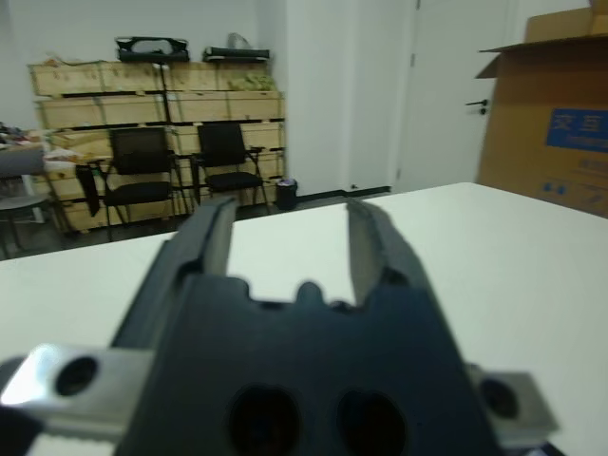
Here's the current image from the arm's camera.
Query: How much farther than pixel <469, 330> is pixel <93, 35> from the camera? Use m.
Result: 2.34 m
Query: I'd like to know the distance between pixel <231, 26> and pixel <37, 35>. Use m.
Result: 1.86 m
Query: Pixel <93, 35> and pixel <469, 330>: distance? Use m.
Result: 3.74 m
Query: How far off is pixel <585, 337> from whoever took this picture? Use m.
Result: 0.30 m
Query: the depth at pixel <30, 158>? Use m.
Result: 2.25 m
Query: What's the camera depth reading for pixel <382, 168>? Use m.
Result: 3.75 m
Query: How far is pixel <30, 158> to pixel <585, 337>? Use m.
Result: 3.21 m
Query: Camera distance of pixel <231, 26>? Use m.
Result: 3.07 m
